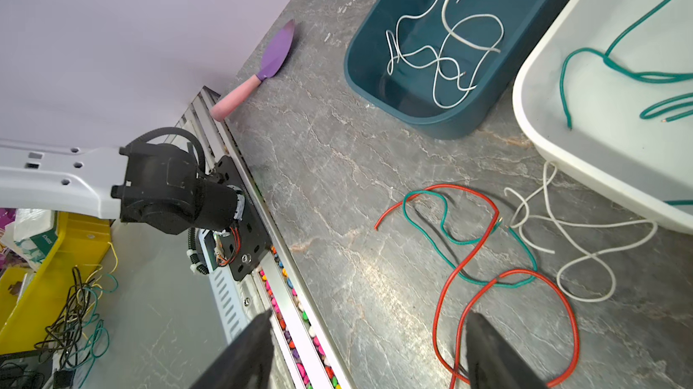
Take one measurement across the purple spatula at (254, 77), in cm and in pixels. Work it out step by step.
Real size ≈ 19.4 cm
Endpoints: (217, 120), (293, 34)
Size in pixels = sqrt((293 - 217)^2 + (120 - 34)^2) = 115 px
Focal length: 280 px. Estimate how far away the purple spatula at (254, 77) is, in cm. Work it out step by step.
Distance from the camera = focal length * real size / size in pixels = 280 * 19.4 / 115 = 47.2 cm
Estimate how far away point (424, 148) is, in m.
0.31
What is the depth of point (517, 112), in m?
0.20
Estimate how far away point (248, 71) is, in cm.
55.0
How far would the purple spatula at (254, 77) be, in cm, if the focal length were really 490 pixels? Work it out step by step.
Distance from the camera = focal length * real size / size in pixels = 490 * 19.4 / 115 = 82.7 cm
